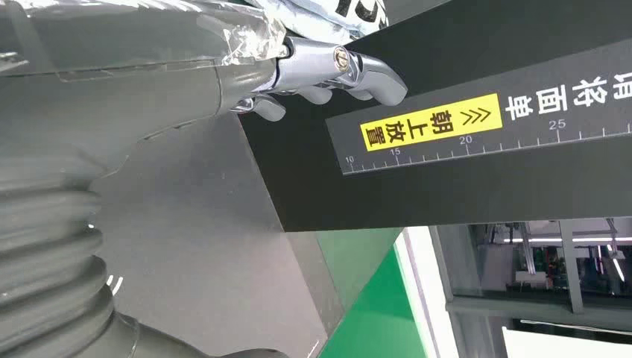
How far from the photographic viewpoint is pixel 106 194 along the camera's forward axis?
199 millimetres

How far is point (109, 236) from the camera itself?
0.198m
